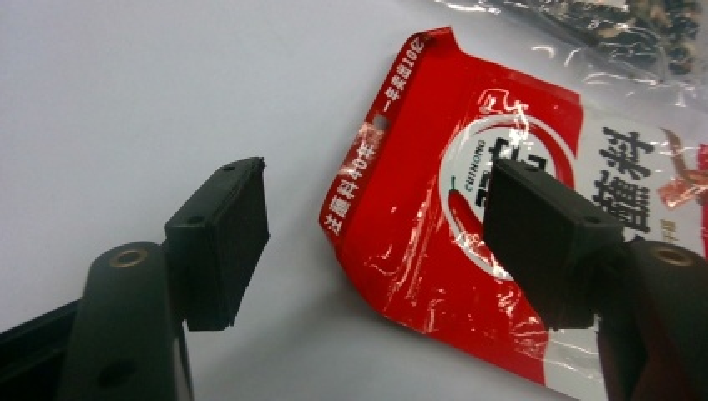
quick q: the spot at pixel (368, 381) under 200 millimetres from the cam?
yes

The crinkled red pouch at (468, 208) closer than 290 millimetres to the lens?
yes

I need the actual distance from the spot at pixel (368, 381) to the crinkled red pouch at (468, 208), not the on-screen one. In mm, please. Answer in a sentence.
distance from the spot at pixel (368, 381) to the crinkled red pouch at (468, 208) is roughly 82 millimetres

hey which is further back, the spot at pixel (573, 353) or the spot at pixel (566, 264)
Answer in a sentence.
In this photo, of the spot at pixel (573, 353) and the spot at pixel (566, 264), the more distant one is the spot at pixel (573, 353).

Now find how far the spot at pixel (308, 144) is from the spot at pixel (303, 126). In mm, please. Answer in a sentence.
The Euclidean distance from the spot at pixel (303, 126) to the spot at pixel (308, 144) measures 11 millimetres.

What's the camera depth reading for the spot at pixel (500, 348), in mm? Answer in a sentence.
Relative to the camera, the spot at pixel (500, 348) sits at a depth of 133 millimetres.

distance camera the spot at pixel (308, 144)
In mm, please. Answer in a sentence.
The range from the camera to the spot at pixel (308, 144) is 169 millimetres.

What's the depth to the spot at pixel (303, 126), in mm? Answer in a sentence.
The spot at pixel (303, 126) is at a depth of 173 millimetres.

